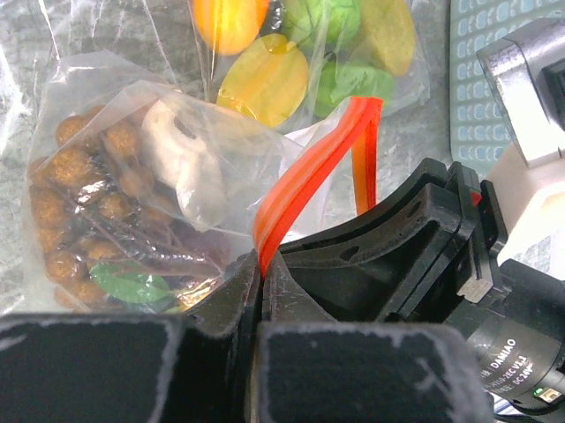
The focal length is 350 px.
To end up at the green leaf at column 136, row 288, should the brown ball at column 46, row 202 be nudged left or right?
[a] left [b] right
[b]
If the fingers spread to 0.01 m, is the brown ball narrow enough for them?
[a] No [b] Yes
[a]
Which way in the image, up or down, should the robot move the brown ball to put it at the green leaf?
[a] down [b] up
[a]
